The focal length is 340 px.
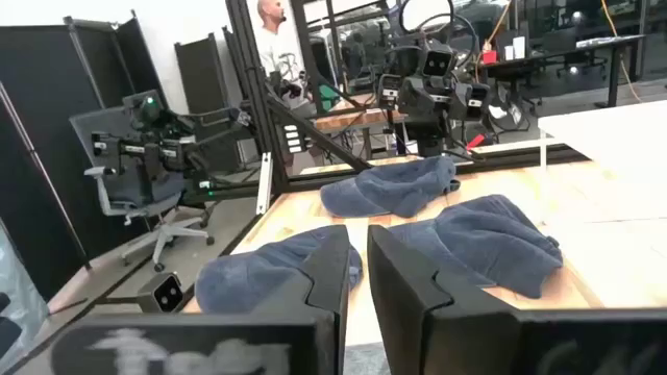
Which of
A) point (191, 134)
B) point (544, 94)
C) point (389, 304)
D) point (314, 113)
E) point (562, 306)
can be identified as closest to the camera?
point (389, 304)

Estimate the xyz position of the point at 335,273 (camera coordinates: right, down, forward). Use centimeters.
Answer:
(0.1, 1.8, 7.2)

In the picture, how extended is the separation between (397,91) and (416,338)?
550mm

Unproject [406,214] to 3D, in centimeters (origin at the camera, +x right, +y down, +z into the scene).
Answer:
(13.5, 4.9, 60.7)

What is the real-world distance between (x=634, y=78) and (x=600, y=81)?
0.30 m

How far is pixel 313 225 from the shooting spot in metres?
0.65

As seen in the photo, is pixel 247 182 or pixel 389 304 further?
pixel 247 182

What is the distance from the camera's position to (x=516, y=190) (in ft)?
2.04

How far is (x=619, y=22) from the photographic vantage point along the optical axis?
137.42 inches

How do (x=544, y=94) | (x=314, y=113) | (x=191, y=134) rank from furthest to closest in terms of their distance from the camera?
1. (x=544, y=94)
2. (x=314, y=113)
3. (x=191, y=134)

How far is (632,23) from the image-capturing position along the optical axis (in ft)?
11.42

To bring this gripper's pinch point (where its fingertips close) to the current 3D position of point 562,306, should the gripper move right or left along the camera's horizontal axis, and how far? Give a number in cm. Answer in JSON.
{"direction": "right", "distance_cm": 22.9}

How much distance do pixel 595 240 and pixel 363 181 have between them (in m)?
0.37

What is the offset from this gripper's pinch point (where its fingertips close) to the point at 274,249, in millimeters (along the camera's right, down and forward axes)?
(-91, 70, 367)

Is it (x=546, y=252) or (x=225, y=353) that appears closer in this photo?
(x=225, y=353)

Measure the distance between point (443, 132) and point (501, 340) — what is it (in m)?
0.72

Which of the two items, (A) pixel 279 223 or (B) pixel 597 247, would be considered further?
(A) pixel 279 223

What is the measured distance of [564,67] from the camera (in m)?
3.72

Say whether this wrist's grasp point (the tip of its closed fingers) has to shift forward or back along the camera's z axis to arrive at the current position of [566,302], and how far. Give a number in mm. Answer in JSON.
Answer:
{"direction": "forward", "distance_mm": 241}

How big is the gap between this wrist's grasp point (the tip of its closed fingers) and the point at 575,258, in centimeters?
42.5

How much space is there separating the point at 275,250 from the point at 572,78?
4.50 meters

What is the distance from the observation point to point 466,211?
18.17 inches

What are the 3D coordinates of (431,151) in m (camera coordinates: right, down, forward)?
(0.219, -0.078, 0.740)

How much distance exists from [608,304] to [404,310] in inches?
15.13

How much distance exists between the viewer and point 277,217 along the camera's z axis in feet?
2.37

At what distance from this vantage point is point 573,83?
12.391ft

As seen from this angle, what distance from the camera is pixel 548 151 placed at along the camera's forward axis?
723mm
